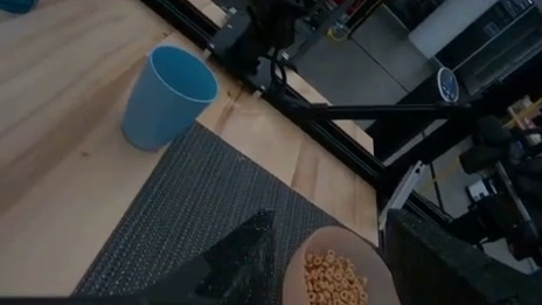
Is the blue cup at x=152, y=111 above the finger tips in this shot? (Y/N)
Y.

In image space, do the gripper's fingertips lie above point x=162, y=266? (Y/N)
Y.

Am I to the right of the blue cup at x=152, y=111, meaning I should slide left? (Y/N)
Y.

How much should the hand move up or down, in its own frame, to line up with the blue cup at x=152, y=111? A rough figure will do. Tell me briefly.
Shift 1 inch down.

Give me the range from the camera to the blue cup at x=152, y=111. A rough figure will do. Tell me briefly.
Its depth is about 15 inches.

